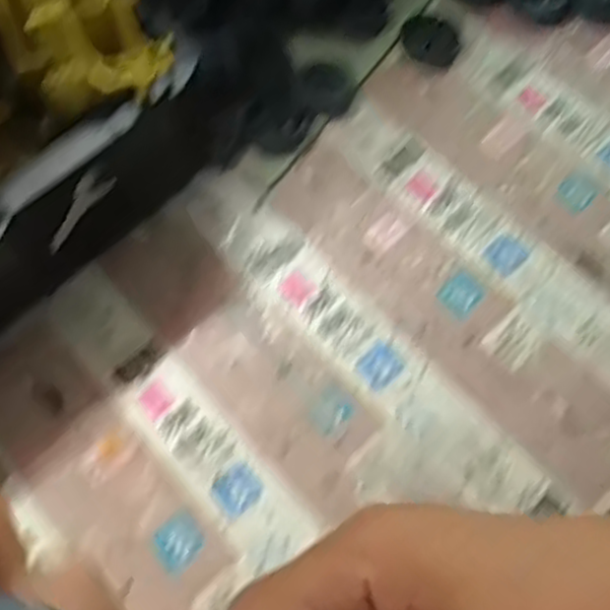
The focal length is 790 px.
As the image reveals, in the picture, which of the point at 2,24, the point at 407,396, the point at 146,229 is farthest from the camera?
the point at 146,229

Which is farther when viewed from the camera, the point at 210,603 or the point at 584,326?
the point at 584,326

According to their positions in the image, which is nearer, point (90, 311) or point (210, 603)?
point (210, 603)

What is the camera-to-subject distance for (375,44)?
497 millimetres

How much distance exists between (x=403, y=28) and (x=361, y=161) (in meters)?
0.099

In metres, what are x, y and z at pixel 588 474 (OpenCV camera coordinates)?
(0.135, 0.081, 0.377)

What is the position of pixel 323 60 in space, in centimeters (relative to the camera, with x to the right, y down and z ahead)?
(1.2, -15.1, 48.4)

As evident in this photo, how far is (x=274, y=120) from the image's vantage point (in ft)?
1.531

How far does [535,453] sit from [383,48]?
265 mm

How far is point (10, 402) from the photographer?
40.9cm

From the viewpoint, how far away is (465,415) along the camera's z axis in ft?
1.288

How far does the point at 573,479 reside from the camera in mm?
380

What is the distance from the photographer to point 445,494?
379 mm

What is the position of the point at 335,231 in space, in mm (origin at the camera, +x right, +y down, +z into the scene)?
(17, -42, 444)

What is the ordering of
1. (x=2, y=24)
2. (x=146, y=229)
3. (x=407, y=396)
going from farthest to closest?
1. (x=146, y=229)
2. (x=407, y=396)
3. (x=2, y=24)

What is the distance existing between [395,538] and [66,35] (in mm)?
253

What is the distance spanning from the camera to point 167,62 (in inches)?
14.21

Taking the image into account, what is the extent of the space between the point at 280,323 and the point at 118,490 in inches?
4.55

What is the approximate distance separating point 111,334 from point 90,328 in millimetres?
13

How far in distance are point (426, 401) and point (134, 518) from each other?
152mm

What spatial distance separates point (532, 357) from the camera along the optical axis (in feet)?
1.321

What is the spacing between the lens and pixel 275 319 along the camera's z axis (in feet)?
1.382

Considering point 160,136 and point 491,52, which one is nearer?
point 160,136
